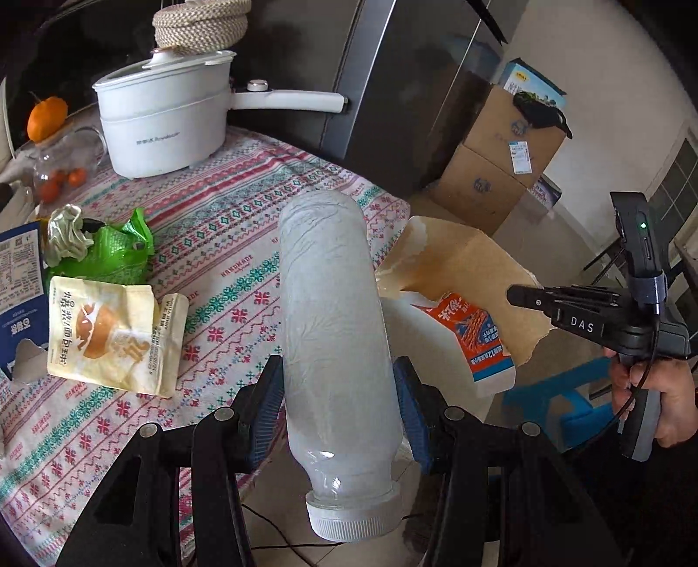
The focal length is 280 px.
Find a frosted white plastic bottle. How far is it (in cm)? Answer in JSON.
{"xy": [343, 412], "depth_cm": 8.5}
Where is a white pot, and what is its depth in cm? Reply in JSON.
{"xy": [163, 109], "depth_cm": 24.1}
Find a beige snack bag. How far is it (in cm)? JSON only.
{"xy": [110, 333], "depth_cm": 17.6}
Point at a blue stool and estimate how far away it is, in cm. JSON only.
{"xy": [563, 384], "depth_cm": 45.7}
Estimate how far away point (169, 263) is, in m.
0.258
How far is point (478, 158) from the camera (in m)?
0.922
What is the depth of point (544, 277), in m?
1.169
